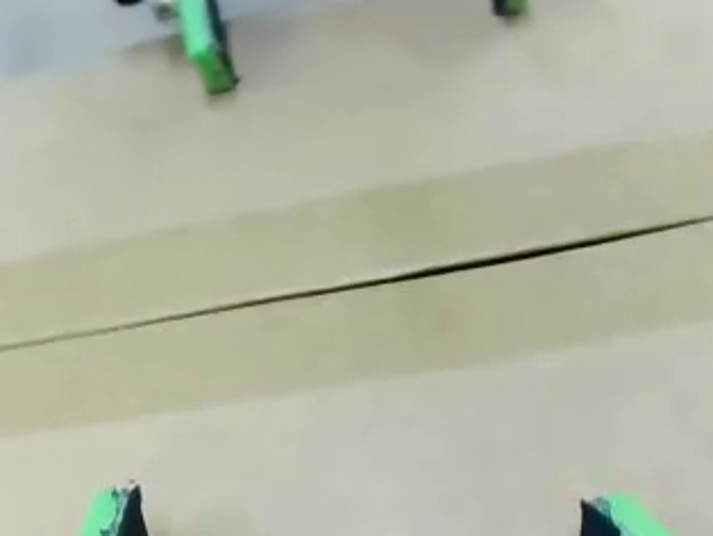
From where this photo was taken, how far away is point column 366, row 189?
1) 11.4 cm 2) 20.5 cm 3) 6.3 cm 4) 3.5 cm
2
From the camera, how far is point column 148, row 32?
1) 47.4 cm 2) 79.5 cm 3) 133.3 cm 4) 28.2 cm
1
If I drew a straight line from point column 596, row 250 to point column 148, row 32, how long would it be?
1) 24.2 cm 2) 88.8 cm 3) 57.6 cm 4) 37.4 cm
4
